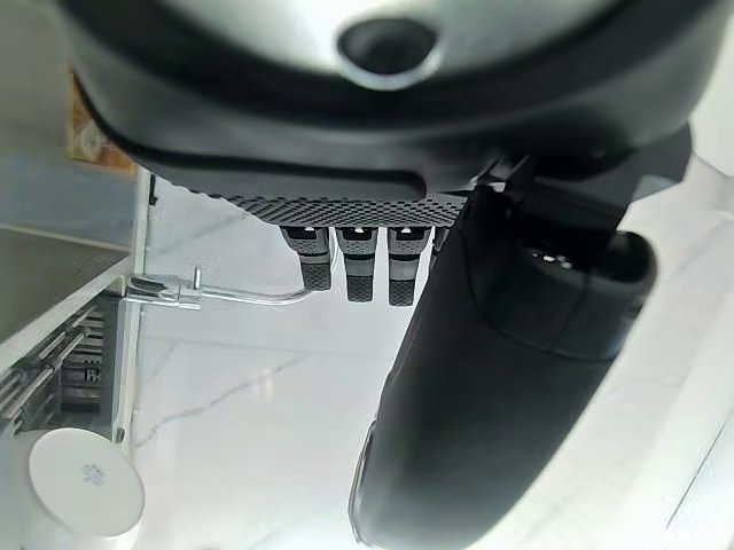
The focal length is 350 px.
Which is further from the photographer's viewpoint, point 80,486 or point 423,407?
point 80,486

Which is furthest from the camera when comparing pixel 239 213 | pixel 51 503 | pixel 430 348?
pixel 239 213

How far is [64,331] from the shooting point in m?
0.417

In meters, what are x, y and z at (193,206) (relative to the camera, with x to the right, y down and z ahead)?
(-0.306, -0.137, 0.566)

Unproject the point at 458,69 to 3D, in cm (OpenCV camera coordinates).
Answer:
(0.9, -2.7, 4.2)

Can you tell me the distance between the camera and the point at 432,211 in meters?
0.101

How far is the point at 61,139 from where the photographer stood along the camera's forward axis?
40.6 cm

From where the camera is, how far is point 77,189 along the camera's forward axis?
0.428m

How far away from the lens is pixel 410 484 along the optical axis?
69mm

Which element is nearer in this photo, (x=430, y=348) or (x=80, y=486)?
(x=430, y=348)

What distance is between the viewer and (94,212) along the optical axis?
0.443 m

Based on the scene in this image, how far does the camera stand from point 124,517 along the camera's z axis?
38.4 centimetres

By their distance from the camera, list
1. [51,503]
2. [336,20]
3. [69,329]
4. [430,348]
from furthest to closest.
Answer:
[69,329] > [51,503] > [430,348] > [336,20]

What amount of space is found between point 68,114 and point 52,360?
29.2cm

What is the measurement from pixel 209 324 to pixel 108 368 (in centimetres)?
18.5

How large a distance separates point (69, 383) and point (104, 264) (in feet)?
0.549

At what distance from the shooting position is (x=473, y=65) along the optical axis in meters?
0.041

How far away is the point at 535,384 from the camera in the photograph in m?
0.054

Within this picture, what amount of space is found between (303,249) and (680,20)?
5.62 inches

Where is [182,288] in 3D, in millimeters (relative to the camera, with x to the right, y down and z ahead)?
(-282, -4, 496)

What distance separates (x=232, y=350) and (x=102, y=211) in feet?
1.040

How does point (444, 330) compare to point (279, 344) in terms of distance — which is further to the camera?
point (279, 344)
